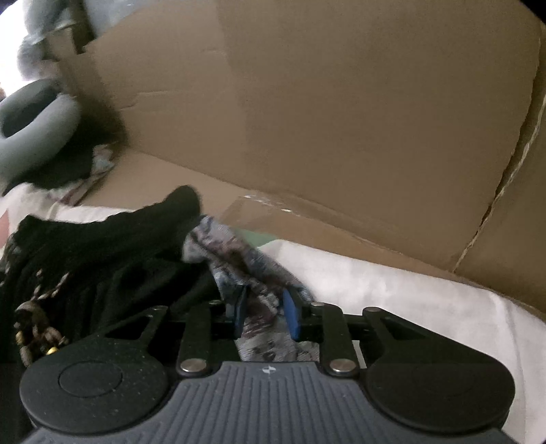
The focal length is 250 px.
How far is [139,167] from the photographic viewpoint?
0.341 metres

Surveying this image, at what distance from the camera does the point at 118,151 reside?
38.8 centimetres

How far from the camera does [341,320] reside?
8.4 centimetres

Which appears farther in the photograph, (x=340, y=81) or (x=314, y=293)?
(x=314, y=293)

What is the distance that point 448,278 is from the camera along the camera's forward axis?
157 mm

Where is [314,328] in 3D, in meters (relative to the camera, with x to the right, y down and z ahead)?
(0.016, 0.036, 0.089)

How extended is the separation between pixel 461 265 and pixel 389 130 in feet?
0.353

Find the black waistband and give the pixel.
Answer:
[102, 245]

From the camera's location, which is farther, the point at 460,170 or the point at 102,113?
the point at 102,113

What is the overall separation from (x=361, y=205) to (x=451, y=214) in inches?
2.61

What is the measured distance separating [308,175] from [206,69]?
12.1cm

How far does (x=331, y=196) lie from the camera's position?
0.187 m

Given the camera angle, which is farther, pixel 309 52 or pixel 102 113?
pixel 102 113

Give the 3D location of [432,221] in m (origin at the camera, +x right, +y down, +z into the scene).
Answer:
(0.102, -0.007, 0.138)

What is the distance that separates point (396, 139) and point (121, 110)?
38.2 centimetres

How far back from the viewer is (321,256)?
0.188m

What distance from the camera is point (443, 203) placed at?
125 mm

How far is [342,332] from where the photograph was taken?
0.244ft
